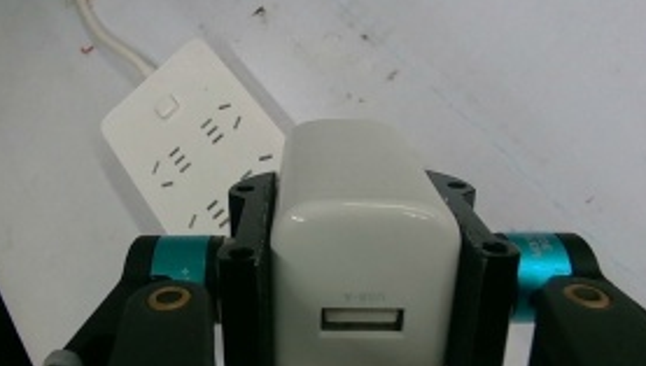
### the camera and the point at column 241, row 341 less than 5.5 inches apart?
Yes.

### The point at column 241, row 341 to the white charger located at column 362, row 264, how far (inches)?
0.9 inches.

### i need the depth for the white charger located at column 362, row 264
(in inches)
3.1 inches.

### Is the point at column 52, row 241 further back in the scene than the point at column 262, row 313?
Yes.

### The point at column 542, row 159 — depth (inches)?
10.6 inches.

